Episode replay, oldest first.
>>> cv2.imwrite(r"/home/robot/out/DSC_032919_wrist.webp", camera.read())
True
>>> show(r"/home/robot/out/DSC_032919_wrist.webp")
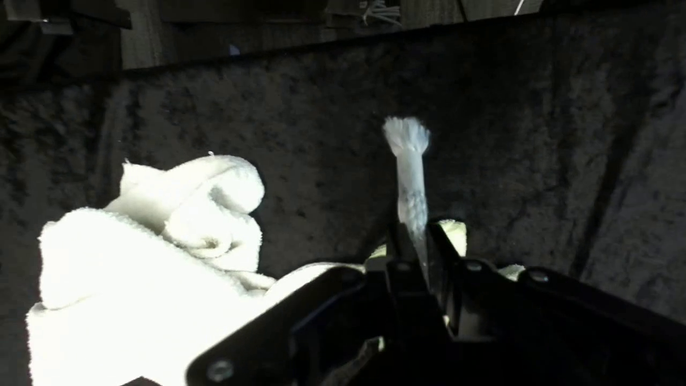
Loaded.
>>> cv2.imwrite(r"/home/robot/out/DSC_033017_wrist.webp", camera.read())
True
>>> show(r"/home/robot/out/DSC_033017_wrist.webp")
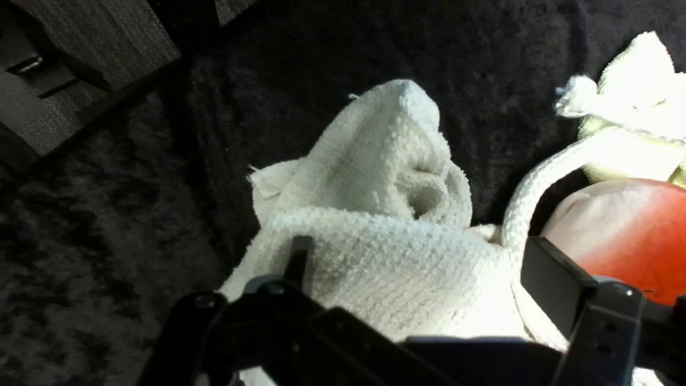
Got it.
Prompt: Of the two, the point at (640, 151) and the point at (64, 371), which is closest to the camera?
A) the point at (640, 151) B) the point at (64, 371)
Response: B) the point at (64, 371)

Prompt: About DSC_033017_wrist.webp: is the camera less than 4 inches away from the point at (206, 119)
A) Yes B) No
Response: B) No

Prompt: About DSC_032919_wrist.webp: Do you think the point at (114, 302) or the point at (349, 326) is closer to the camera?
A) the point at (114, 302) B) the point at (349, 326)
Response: B) the point at (349, 326)

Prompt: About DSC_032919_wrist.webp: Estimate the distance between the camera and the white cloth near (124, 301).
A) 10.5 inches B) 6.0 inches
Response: A) 10.5 inches

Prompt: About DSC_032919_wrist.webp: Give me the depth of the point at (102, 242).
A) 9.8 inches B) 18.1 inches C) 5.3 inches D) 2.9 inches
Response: A) 9.8 inches

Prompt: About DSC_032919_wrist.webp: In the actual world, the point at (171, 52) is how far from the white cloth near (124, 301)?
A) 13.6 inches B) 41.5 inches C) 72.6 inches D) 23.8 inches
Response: B) 41.5 inches

